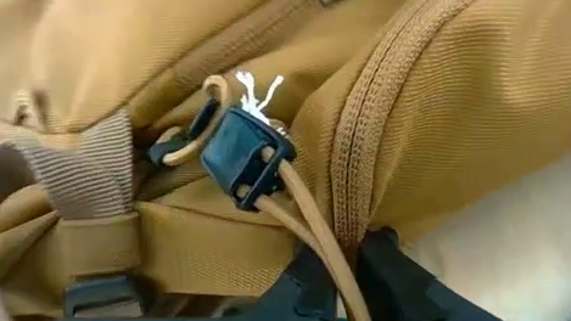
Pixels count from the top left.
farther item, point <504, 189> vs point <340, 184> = Point <504, 189>.
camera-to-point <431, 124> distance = 9.4 cm.
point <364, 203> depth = 9.3 cm.
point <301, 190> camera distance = 8.7 cm.
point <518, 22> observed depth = 8.8 cm.
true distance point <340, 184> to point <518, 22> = 5.5 cm.
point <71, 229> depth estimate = 11.9 cm.
